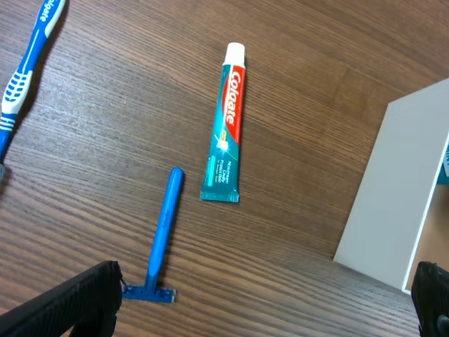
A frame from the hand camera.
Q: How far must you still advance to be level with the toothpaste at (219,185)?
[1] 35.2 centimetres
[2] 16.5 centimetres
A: [2] 16.5 centimetres
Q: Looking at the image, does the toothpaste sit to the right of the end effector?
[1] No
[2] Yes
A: [1] No
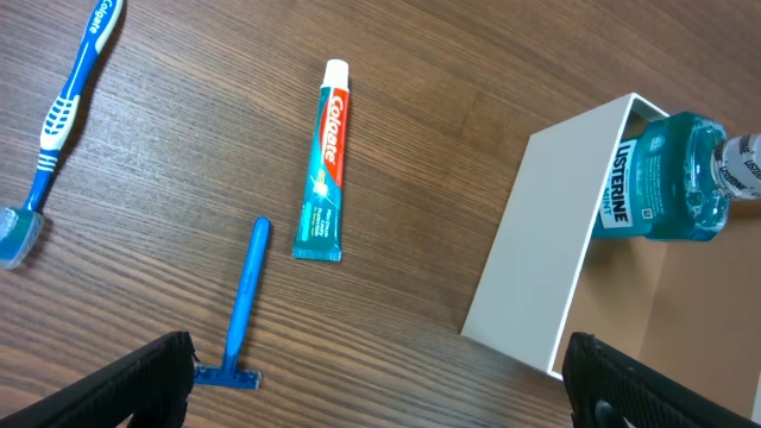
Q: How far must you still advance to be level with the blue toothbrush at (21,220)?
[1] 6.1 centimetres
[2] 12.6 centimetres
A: [2] 12.6 centimetres
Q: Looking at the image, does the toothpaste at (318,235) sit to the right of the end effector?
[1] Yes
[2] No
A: [2] No
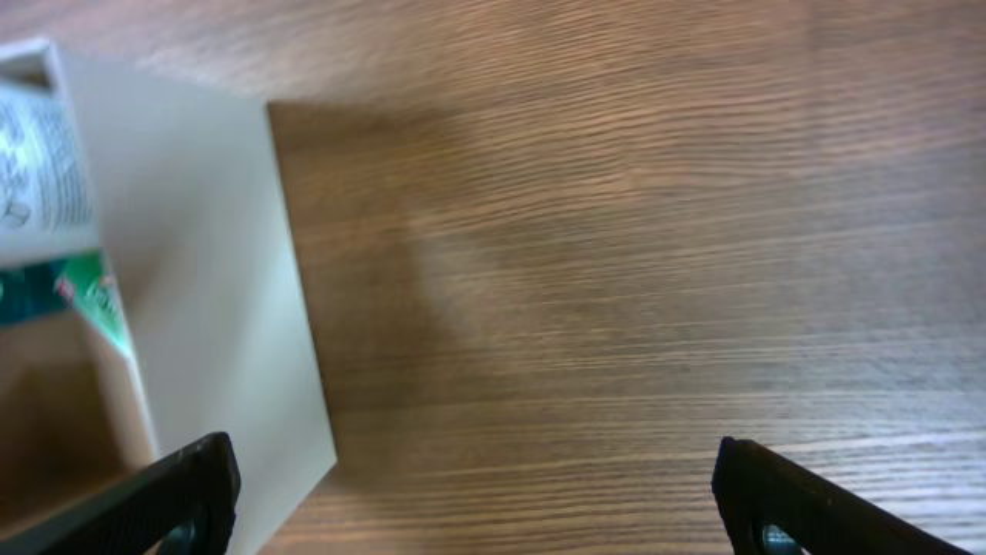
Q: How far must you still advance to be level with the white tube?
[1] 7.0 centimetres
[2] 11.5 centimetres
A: [1] 7.0 centimetres
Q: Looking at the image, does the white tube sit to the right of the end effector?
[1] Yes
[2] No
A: [2] No
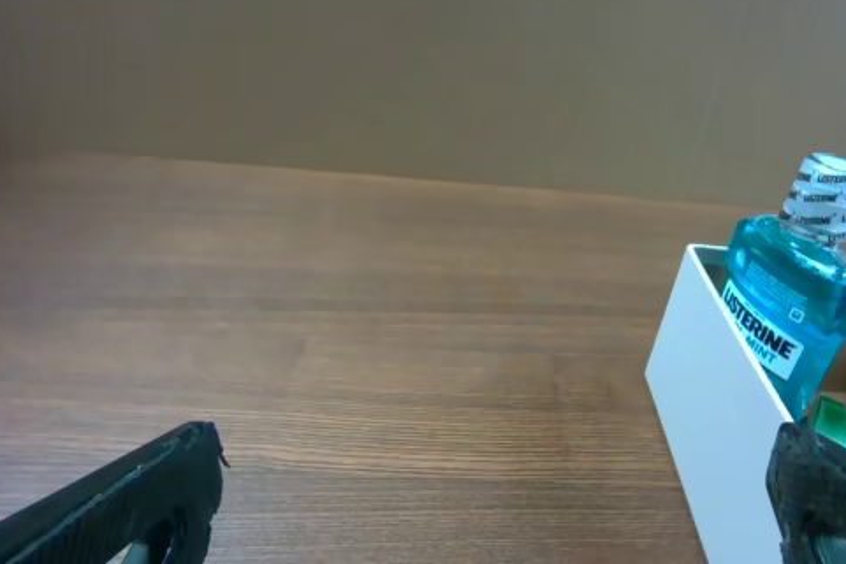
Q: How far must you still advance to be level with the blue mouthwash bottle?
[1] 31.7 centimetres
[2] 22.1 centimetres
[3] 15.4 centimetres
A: [3] 15.4 centimetres
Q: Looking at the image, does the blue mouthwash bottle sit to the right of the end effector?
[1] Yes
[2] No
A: [1] Yes
